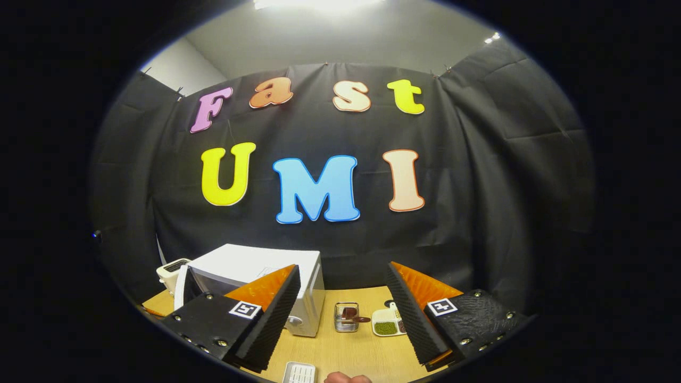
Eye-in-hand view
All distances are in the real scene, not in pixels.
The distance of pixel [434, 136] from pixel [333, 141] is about 18.9 inches.
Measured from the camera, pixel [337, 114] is 25.6 inches away.
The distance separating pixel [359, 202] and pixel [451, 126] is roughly 25.1 inches.
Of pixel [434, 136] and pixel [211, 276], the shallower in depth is pixel [211, 276].
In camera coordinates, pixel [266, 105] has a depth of 24.1 inches.
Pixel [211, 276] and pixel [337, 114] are 31.5 inches apart.
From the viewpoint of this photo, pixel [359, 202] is 25.4 inches away.
